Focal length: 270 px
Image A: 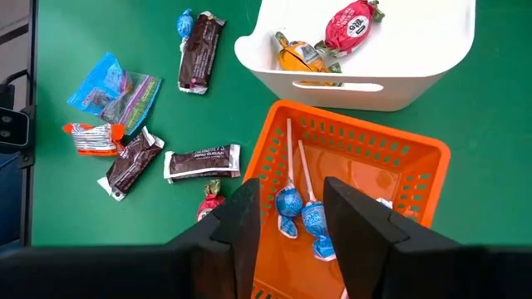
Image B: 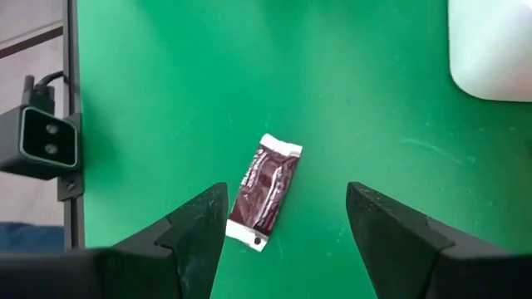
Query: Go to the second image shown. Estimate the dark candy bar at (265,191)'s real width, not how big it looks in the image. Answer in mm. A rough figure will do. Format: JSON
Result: {"result_mm": 32}
